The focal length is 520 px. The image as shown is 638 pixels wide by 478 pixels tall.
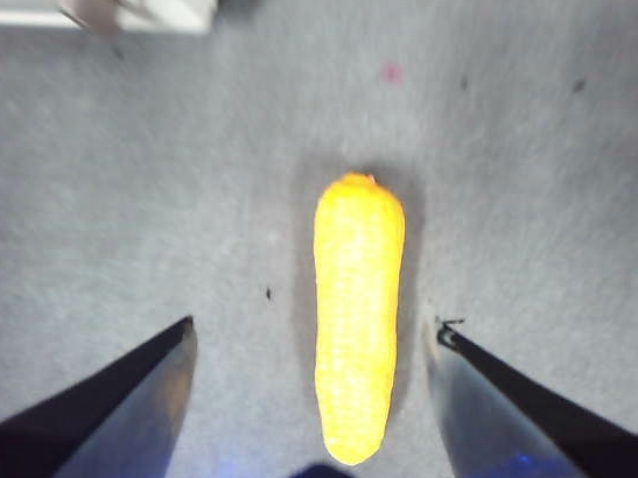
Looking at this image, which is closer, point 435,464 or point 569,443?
point 569,443

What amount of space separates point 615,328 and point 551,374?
37 mm

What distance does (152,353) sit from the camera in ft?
0.35

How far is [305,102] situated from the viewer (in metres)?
0.28

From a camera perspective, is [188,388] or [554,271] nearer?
[188,388]

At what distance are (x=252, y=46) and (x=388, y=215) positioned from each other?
0.419 feet

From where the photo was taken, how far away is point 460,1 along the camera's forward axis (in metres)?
0.27

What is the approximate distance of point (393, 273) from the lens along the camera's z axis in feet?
0.80

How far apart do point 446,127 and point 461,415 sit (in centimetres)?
18.7

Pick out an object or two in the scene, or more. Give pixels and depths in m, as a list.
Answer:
- grey table (105, 206): 0.304 m
- corn (358, 314): 0.241 m

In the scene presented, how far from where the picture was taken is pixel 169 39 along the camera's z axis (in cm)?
29.8

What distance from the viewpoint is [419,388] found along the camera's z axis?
270 millimetres

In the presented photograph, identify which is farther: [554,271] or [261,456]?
[261,456]

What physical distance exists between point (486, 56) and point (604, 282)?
0.12 meters

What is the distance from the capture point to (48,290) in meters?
0.31

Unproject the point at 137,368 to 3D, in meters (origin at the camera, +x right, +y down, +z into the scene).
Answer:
(-0.034, 0.024, 0.099)

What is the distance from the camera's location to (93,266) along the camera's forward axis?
30.5 cm

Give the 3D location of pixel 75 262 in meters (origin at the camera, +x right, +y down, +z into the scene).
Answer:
(-0.142, 0.014, 0.308)
